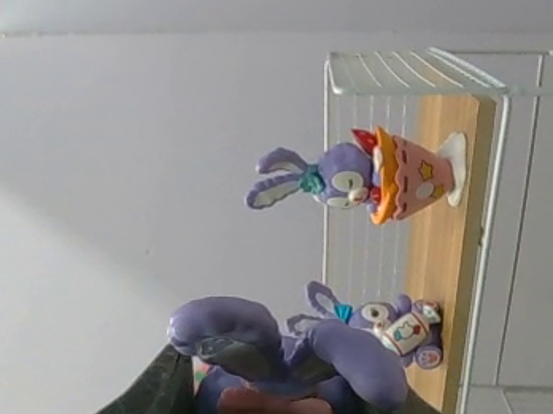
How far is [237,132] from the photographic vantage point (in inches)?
31.68

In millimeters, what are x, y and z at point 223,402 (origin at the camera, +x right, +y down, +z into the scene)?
(-9, 33, 103)

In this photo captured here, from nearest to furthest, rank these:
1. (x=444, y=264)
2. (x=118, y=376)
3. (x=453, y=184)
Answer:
(x=453, y=184) → (x=444, y=264) → (x=118, y=376)

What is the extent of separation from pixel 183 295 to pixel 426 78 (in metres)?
0.506

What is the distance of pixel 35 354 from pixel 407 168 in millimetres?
613

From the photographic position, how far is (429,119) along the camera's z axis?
1.401 feet

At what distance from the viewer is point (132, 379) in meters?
0.754

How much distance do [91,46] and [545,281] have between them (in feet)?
2.022

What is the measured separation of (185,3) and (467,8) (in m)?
0.337

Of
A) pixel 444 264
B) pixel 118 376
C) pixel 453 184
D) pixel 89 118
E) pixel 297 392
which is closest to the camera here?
pixel 297 392

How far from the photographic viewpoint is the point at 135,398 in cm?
10.4

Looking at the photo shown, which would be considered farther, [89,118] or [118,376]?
[89,118]

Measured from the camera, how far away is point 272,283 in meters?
0.769

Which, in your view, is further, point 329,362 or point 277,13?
point 277,13

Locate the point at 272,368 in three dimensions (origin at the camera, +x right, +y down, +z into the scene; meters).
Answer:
(-0.001, 0.030, 0.115)

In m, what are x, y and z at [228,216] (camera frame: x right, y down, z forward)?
(-0.060, 0.013, 0.786)

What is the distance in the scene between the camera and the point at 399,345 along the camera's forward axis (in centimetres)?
35.6

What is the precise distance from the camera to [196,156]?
2.628 ft

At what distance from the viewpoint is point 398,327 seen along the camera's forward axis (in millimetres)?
361

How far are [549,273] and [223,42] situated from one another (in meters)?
0.494

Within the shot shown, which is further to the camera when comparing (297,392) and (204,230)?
(204,230)

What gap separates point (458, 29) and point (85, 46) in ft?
1.561

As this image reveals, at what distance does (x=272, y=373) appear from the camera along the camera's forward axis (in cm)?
11.5
